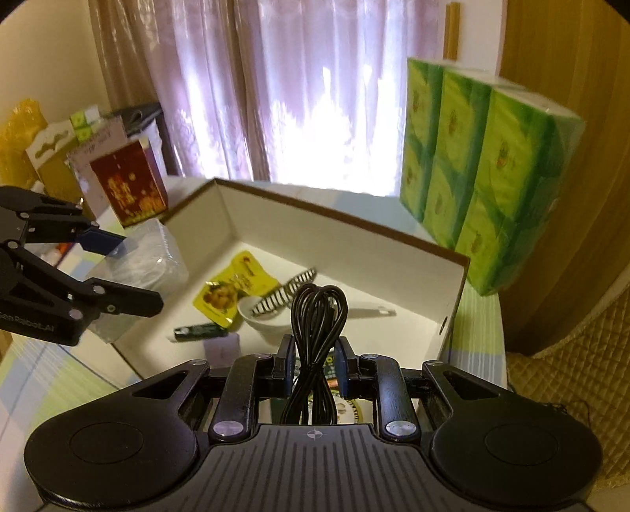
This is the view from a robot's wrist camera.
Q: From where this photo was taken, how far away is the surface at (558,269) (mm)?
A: The surface at (558,269) sits about 511 mm away.
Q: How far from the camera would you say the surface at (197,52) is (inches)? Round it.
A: The camera is 41 in from the surface at (197,52).
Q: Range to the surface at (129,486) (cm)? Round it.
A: The camera is 3 cm from the surface at (129,486).
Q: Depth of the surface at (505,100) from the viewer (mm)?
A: It's roughly 211 mm from the lens.
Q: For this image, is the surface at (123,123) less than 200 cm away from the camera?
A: Yes.
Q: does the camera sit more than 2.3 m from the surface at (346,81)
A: No.
